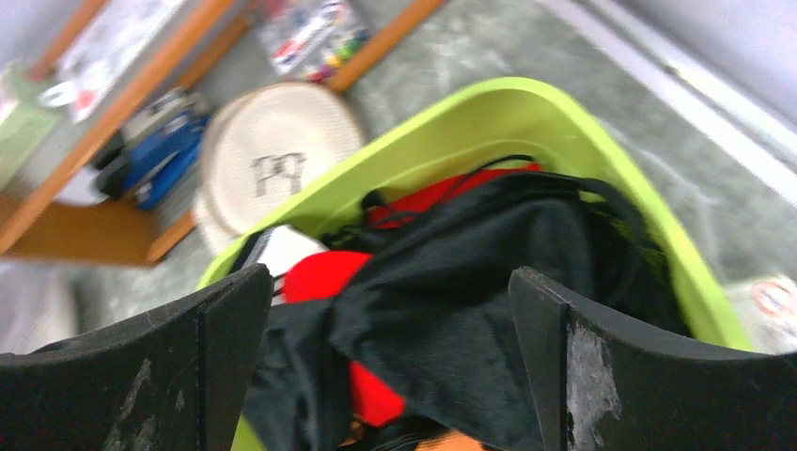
Estimate how much forward motion is left before the fingertips come level with the black bra at column 490, row 272. -> 43 mm
What's the remaining forward stroke to the red bra at column 323, row 276? -> 64 mm
Is the closest approach of the TCP's axis to the red bra at column 323, row 276 within 50 mm? -> no
Check whether the black bra at column 490, row 272 lies right of the TCP. -> yes
